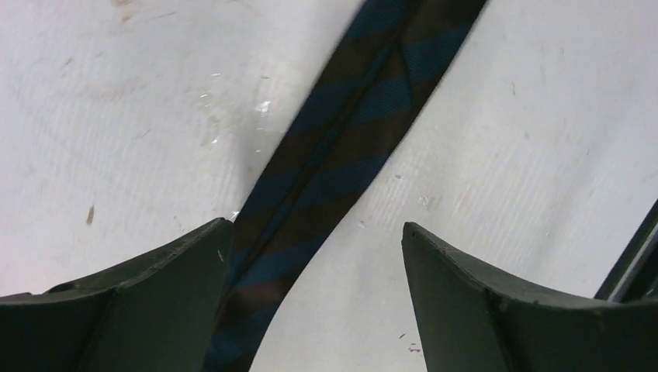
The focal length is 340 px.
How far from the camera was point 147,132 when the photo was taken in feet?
0.643

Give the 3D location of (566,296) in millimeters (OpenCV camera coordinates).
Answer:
(52, 23, 72)

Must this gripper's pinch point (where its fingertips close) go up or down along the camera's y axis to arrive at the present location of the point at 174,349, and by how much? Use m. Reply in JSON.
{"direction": "down", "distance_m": 0.028}

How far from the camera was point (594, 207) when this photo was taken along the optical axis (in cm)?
22.4

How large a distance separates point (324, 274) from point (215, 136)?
4.46 inches

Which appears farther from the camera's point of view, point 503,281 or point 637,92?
point 637,92

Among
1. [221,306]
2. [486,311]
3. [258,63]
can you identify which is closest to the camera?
[486,311]

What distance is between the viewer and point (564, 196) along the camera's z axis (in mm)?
221

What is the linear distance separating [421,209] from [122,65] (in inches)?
7.76

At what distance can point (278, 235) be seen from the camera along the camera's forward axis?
0.708 ft

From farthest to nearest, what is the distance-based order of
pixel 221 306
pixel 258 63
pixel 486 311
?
pixel 221 306, pixel 258 63, pixel 486 311

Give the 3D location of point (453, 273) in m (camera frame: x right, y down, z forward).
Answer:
(0.033, 0.022, 0.087)

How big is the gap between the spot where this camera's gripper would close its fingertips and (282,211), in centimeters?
6.7

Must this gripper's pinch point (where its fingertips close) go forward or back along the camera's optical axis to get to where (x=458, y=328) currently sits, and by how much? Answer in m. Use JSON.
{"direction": "back", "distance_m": 0.066}

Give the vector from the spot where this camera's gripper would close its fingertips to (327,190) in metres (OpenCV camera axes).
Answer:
(0.005, -0.017, 0.060)

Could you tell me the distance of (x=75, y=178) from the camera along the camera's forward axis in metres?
0.200

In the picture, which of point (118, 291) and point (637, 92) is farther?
point (637, 92)

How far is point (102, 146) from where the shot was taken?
197 millimetres

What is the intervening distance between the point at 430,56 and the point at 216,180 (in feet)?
0.481

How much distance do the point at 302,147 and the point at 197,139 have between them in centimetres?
6.2

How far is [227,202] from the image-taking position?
0.688 feet

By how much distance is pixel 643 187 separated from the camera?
22.2 cm

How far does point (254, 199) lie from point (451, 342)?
149mm

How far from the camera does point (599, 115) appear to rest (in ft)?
0.681

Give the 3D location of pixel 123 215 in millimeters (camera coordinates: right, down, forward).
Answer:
(-127, 16, 208)

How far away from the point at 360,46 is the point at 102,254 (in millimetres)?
206
